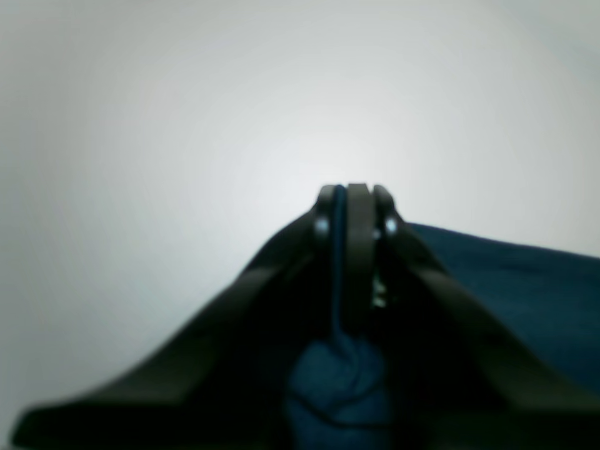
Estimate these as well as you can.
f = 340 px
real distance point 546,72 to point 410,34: 0.07 meters
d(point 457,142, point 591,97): 0.07 meters
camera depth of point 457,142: 0.15 meters
